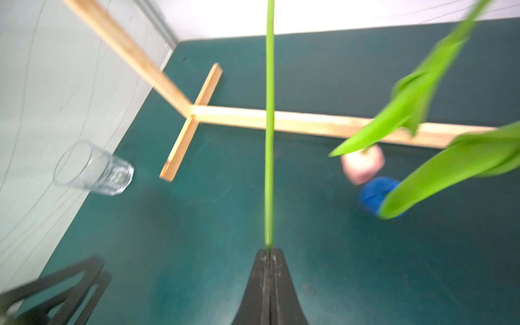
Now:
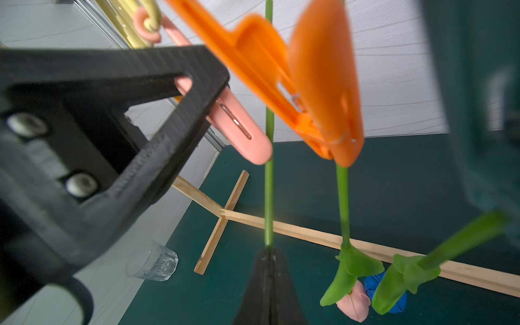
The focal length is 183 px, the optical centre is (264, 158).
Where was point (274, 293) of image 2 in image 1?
on the gripper
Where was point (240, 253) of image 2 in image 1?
[220, 154]
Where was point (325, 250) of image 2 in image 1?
[323, 141]
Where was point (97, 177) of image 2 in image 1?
moved
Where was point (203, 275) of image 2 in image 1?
[172, 181]
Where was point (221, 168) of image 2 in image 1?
[180, 66]
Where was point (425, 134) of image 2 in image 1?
[432, 25]
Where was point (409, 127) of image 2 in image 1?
[419, 16]
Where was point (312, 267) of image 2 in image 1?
[310, 157]
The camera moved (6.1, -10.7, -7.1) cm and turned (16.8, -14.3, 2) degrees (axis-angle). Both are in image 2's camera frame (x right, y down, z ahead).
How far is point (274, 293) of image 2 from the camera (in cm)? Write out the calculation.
Same point in image 1: it moves with the camera, so can't triangulate
Depth by eye ~ 7.0 cm
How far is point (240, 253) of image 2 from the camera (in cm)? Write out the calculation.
Same point in image 1: (220, 154)
Lens distortion: small, but non-square pixels can throw off triangulation
Depth by eye ~ 42.9 cm
